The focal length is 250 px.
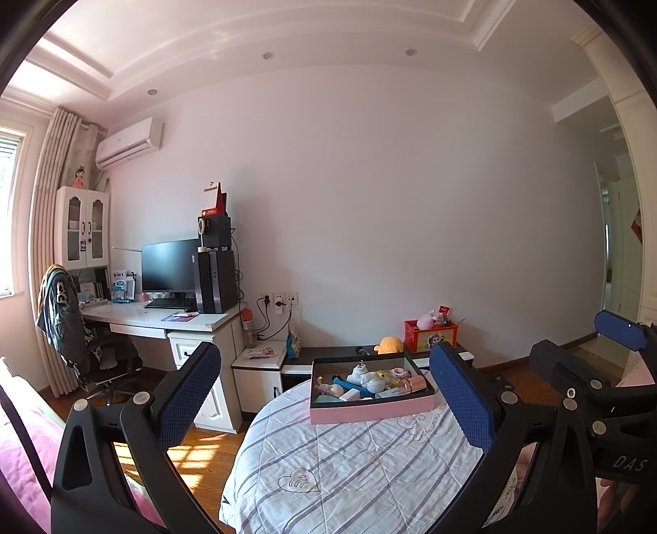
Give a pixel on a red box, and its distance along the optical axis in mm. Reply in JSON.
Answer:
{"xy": [430, 335], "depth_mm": 1476}

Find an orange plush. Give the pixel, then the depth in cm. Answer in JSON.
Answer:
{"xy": [389, 344], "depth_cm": 141.7}

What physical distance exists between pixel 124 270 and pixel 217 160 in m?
1.28

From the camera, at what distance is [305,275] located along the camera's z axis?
1689 millimetres

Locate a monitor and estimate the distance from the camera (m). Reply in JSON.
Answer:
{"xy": [169, 265], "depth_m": 1.559}

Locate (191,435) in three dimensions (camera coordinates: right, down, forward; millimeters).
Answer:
(-813, 1018, 1165)

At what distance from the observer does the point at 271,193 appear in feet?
5.47

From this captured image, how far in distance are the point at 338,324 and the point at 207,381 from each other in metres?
1.65

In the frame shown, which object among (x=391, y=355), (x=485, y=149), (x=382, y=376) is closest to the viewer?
(x=382, y=376)

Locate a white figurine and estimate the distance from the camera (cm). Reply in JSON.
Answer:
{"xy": [361, 372], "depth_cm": 62.1}

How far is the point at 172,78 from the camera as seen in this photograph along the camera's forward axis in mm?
1344

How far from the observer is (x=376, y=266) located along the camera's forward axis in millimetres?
1673

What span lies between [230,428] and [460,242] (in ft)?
6.50

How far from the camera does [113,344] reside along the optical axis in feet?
4.07

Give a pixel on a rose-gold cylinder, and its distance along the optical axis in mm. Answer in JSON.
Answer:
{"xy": [413, 384], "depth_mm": 495}

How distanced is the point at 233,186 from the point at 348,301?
1.16 metres

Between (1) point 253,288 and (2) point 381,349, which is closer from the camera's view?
(2) point 381,349

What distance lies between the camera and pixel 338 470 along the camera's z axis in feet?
1.10

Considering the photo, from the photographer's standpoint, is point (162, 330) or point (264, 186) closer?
point (162, 330)

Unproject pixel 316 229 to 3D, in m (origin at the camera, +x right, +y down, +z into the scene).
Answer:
(-0.046, -0.272, 1.671)

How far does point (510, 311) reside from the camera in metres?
1.66

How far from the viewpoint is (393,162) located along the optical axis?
5.359 feet

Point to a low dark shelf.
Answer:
(329, 353)
